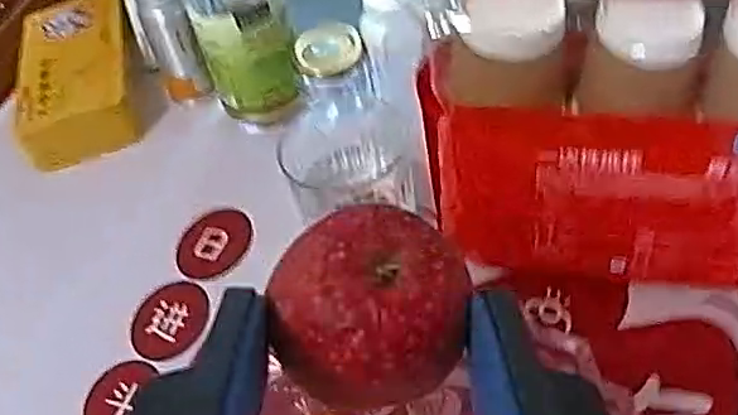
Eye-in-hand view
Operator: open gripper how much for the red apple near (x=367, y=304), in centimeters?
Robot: The red apple near (x=367, y=304): about 3.2 centimeters.
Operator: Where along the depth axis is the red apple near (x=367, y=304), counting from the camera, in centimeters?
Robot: Roughly 11.1 centimeters.
